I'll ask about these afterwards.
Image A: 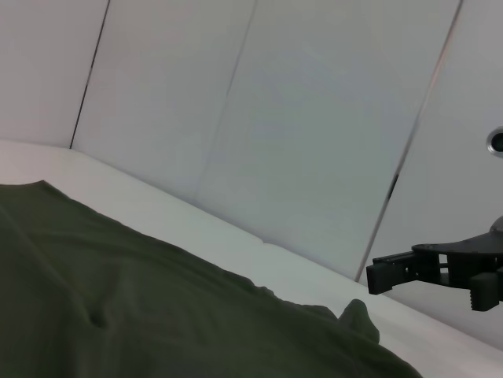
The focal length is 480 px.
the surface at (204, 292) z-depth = 56.3 cm
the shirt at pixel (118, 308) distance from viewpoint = 44.6 cm
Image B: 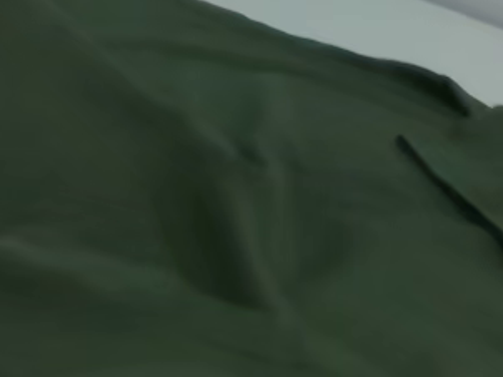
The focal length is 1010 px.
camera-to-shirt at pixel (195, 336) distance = 33.6 cm
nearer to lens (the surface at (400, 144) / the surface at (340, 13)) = the surface at (400, 144)
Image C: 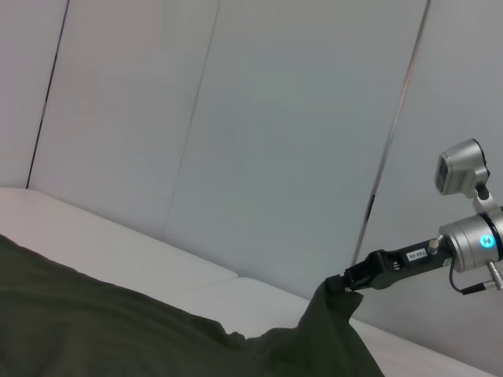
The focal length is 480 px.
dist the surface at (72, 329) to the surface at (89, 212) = 62.3 cm
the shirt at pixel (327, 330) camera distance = 53.9 cm
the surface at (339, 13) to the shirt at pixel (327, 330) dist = 55.4 cm
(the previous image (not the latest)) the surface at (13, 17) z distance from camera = 62.5 cm
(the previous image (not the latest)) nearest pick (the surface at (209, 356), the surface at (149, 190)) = the surface at (209, 356)
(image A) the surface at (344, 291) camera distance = 78.6 cm
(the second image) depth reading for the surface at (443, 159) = 56.3 cm
